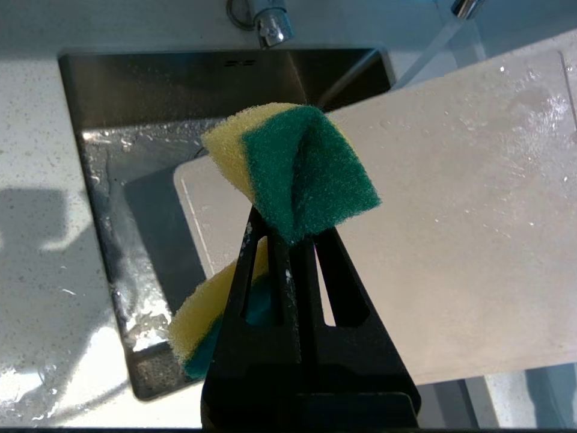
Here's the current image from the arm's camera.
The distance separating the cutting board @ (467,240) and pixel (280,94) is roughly 20.3 in.
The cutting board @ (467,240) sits 10.4 in from the camera.
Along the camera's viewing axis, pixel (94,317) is 15.2 in out.
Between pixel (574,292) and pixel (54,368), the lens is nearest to pixel (574,292).
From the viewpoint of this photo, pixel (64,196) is 15.6 in away.
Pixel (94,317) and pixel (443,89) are 14.8 in apart.
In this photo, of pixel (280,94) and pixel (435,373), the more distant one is pixel (280,94).
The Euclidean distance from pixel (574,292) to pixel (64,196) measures 17.7 in.
